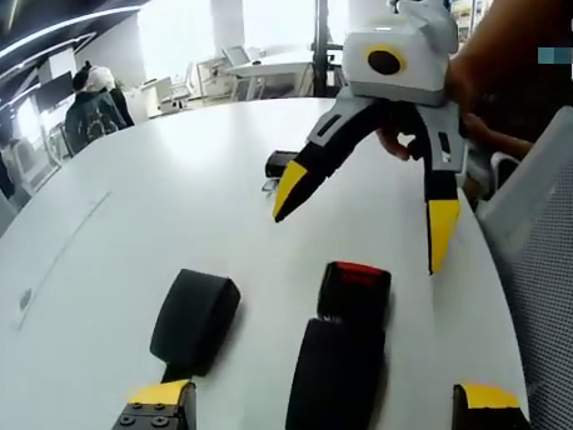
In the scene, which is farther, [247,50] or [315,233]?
[247,50]

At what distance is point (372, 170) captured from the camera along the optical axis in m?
0.341

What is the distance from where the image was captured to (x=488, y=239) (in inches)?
9.65

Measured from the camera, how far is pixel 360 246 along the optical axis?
236 millimetres

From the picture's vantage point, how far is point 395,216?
10.41 inches

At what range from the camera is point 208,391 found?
0.149 metres

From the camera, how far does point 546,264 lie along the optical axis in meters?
0.153

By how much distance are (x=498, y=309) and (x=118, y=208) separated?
0.494m

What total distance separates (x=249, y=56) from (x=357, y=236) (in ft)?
8.772

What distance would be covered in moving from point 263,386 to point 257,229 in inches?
6.18

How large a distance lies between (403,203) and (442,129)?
128mm

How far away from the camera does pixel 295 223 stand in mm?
271

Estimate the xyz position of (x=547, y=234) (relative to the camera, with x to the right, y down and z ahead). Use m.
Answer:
(0.245, 0.005, 0.161)

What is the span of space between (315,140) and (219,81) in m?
4.383

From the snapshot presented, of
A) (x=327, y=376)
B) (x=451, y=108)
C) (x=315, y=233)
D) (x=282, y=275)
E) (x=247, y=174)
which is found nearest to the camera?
(x=327, y=376)

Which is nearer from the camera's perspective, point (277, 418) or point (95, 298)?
point (277, 418)

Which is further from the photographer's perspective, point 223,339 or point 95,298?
point 95,298

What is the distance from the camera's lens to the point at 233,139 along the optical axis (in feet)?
1.576

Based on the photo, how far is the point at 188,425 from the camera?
0.228 ft

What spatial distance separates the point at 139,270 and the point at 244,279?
0.406ft

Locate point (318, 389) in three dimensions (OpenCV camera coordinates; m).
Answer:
(0.015, 0.094, 0.121)

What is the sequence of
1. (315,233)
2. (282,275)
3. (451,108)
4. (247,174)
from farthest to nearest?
1. (247,174)
2. (315,233)
3. (282,275)
4. (451,108)

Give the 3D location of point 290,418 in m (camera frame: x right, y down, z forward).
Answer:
(-0.001, 0.110, 0.114)
